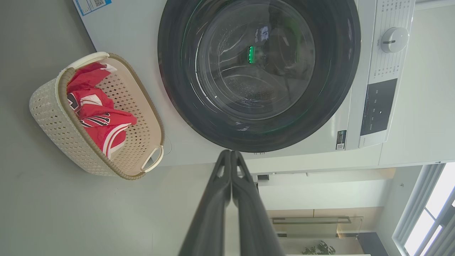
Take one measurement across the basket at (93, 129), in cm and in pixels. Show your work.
True size: about 24.3 cm
Edges: (63, 152), (145, 91)
Apparent size = sqrt((145 - 63)^2 + (152 - 91)^2) = 102 px
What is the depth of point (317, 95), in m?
0.46
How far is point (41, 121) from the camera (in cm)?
33.1
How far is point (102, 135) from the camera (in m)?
0.40
